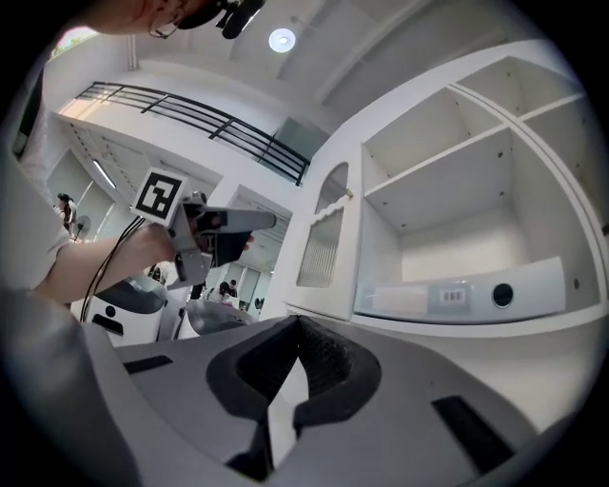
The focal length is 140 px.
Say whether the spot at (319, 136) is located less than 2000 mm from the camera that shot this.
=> no
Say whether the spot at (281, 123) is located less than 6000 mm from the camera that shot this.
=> yes
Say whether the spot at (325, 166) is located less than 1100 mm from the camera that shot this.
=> no
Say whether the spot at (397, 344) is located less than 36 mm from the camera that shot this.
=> no
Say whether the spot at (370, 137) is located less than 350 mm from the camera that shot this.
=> no
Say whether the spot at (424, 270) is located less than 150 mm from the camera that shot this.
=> no
